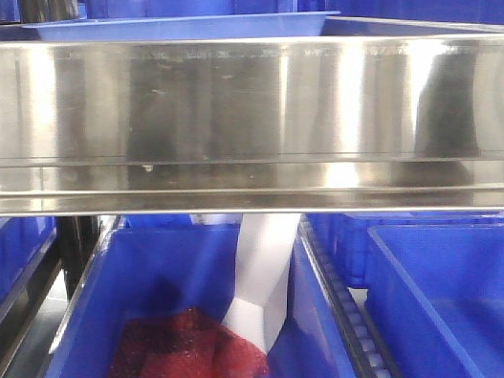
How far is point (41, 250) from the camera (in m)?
1.12
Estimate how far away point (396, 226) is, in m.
0.93
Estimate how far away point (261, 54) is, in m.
0.25
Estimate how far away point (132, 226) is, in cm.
91.8
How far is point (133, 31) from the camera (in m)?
0.49
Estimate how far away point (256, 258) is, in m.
0.85
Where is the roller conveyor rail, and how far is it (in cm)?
(339, 298), 97.7 cm
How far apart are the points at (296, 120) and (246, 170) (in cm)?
5.5
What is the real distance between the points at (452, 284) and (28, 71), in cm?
93.4
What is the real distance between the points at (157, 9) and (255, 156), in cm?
53.4
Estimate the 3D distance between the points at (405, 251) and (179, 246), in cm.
43.4
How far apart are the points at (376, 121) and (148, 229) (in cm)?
68.9
